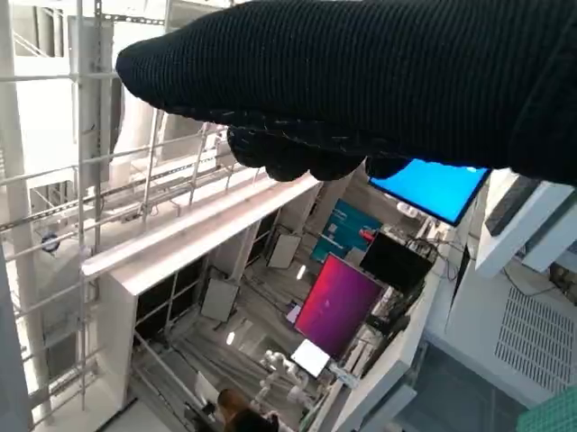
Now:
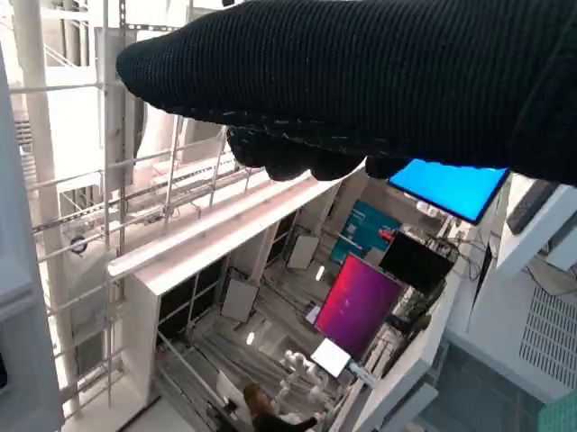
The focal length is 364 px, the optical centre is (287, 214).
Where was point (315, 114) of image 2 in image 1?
on the gripper
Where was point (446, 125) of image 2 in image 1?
on the gripper
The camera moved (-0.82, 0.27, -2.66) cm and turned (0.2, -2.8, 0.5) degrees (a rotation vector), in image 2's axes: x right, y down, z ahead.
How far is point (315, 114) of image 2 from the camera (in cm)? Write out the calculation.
In image 1: it moves with the camera, so can't triangulate
Depth by eye ≈ 6.4 cm
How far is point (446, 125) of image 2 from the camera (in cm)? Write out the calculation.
In image 1: it moves with the camera, so can't triangulate
Depth by eye ≈ 5.6 cm
